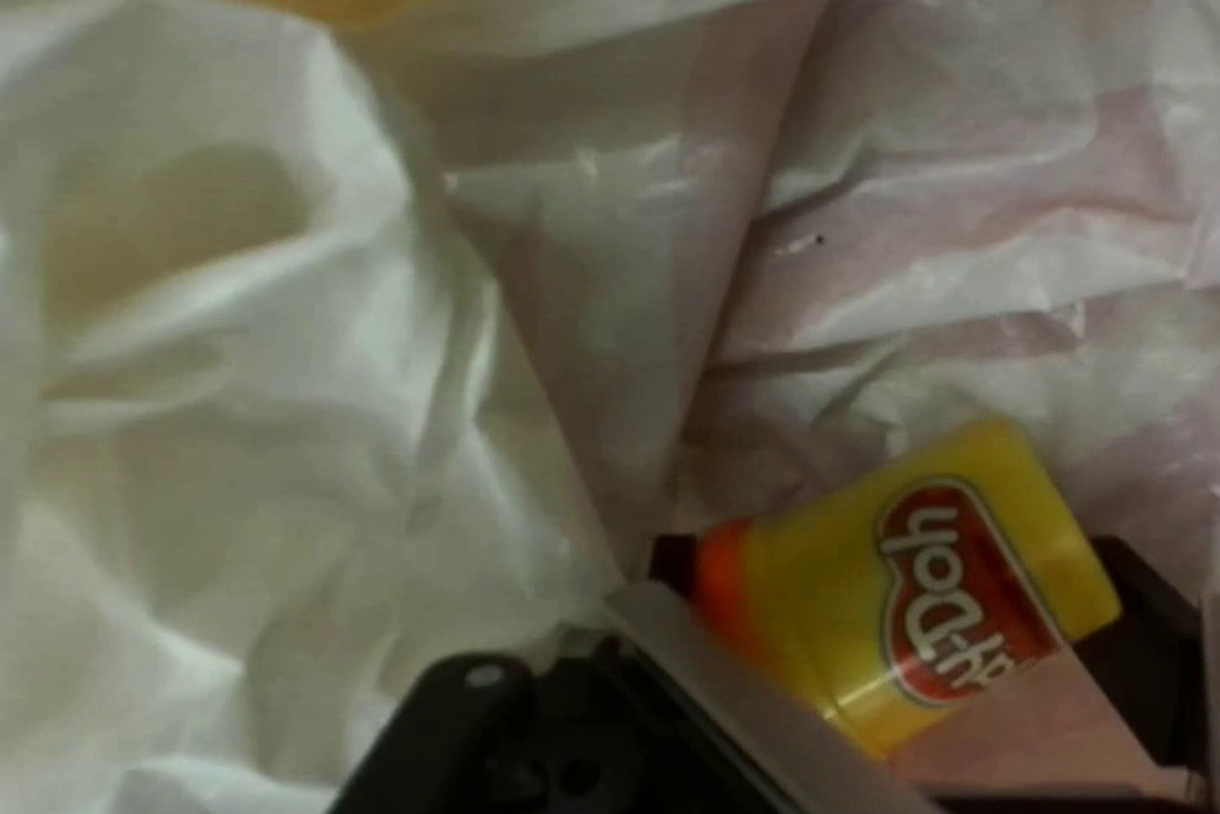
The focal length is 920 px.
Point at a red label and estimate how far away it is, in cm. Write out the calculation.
Position in the image: (970, 633)
Edge pixels: (896, 502), (989, 682)
Span in pixels = √((989 - 896)² + (682 - 502)²) = 203 px
Real span ≈ 3.1 cm
Distance = focal length × real span / span in pixels = 920 × 3.1 / 203 = 14.0 cm
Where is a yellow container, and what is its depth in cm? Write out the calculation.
Position in the image: (898, 592)
Edge pixels: (841, 489), (964, 698)
Span in pixels = √((964 - 841)² + (698 - 489)²) = 243 px
Real span ≈ 3.7 cm
Distance = focal length × real span / span in pixels = 920 × 3.7 / 243 = 14.0 cm
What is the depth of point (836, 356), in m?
0.154
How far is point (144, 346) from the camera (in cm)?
13.6
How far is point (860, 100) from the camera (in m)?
0.135
